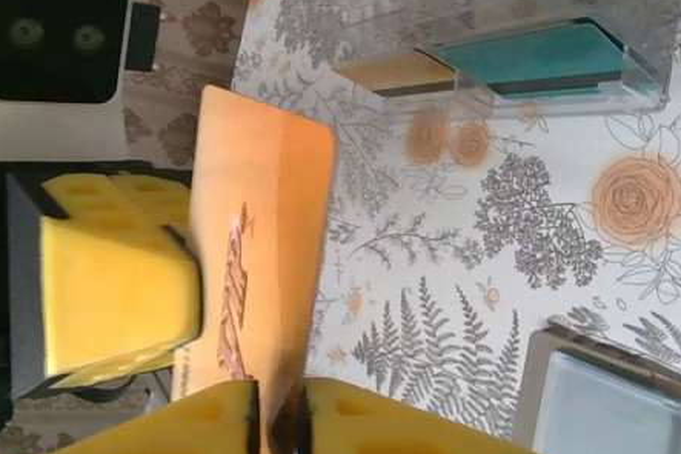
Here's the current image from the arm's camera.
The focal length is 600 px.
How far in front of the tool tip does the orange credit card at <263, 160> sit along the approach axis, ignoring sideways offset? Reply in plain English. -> Ignoring sideways offset, the orange credit card at <263, 160> is ahead of the fingertips along the approach axis by 2.0 centimetres.
